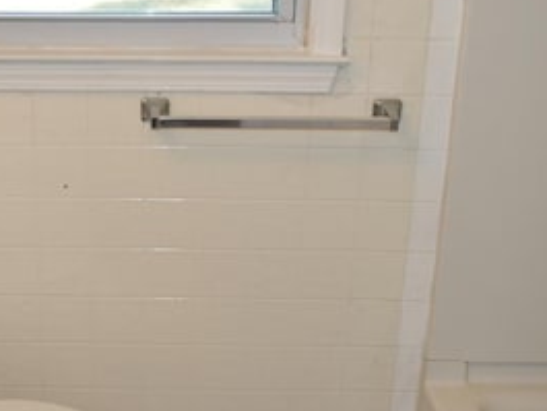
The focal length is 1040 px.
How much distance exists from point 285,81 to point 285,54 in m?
0.05

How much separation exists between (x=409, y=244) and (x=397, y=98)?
32 centimetres

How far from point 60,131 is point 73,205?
0.16 meters

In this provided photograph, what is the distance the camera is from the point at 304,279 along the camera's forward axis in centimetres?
229

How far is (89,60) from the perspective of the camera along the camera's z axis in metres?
2.05

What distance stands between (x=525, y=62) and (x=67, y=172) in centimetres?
94

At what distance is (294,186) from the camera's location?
2206 mm

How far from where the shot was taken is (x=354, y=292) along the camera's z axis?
2.31 meters

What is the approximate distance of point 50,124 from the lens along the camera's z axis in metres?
2.10

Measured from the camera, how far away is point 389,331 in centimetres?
235

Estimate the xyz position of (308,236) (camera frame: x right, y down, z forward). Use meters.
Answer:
(0.07, 0.07, 2.25)

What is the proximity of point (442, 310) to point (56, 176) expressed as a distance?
88 cm

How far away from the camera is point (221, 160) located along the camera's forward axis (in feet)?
7.12

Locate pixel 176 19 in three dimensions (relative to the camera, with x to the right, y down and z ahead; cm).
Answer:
(-20, -38, 212)

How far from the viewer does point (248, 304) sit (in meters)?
2.29

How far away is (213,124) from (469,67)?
20.1 inches

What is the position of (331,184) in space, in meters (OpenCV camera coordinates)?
(0.12, -0.04, 2.21)

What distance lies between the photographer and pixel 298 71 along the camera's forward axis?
2099 mm
